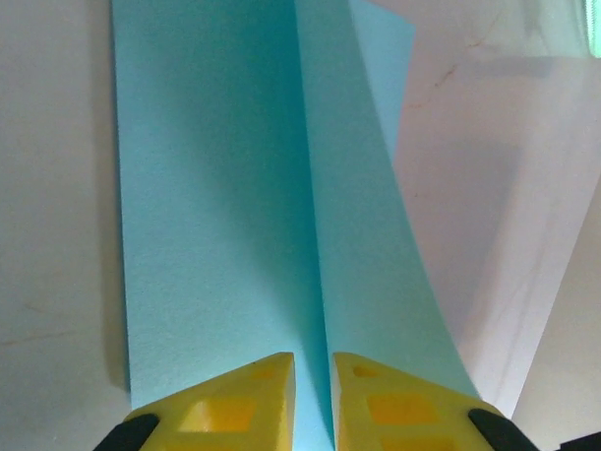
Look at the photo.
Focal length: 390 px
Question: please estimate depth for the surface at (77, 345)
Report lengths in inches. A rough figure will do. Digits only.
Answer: 3

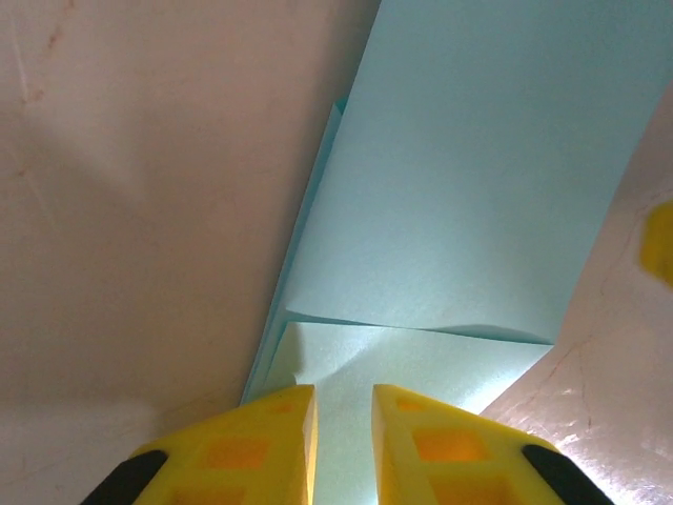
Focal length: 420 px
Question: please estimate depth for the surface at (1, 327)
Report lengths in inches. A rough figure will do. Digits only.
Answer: 3

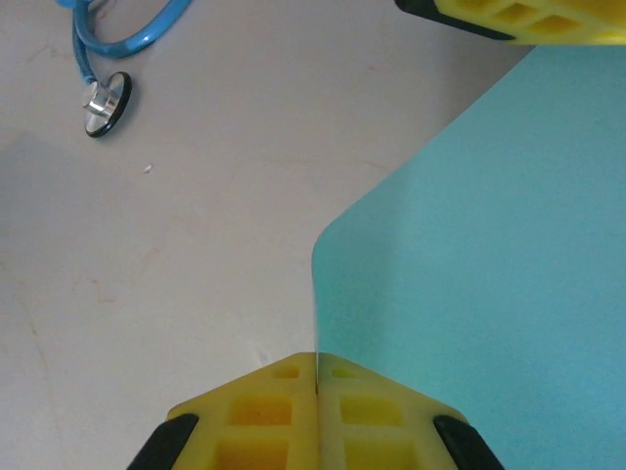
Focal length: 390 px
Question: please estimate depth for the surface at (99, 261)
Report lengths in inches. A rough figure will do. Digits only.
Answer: 8

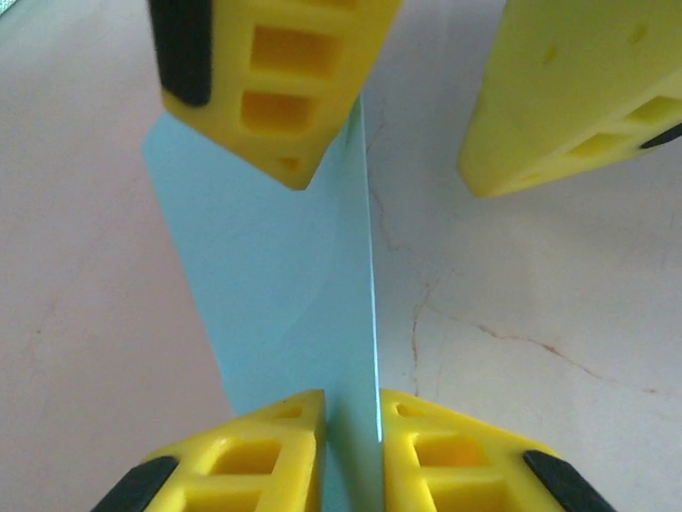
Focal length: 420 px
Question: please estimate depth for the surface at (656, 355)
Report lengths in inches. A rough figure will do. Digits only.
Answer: 4

